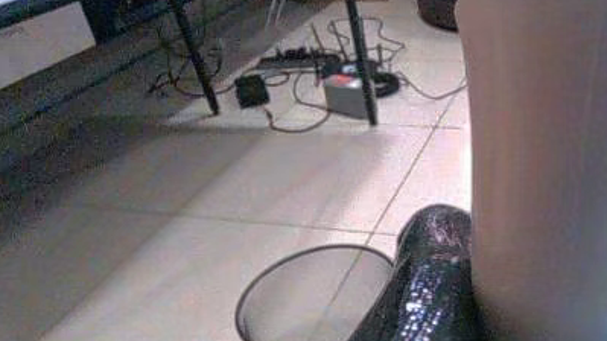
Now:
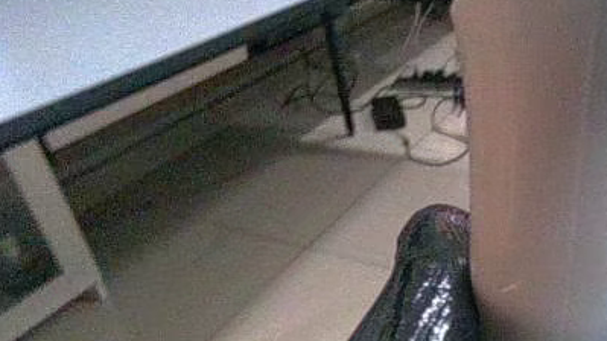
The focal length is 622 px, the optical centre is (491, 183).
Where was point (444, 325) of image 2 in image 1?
on the gripper
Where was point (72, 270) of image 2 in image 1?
out of view
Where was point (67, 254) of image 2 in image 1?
out of view
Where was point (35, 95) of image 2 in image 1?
out of view
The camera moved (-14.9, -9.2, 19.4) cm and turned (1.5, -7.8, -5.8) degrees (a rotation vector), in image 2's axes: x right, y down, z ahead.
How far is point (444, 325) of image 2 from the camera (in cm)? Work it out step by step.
In image 1: it moves with the camera, so can't triangulate
Depth ≈ 6.5 cm
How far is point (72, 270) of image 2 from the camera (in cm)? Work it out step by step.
In image 1: out of view, so can't triangulate
Depth ≈ 116.8 cm
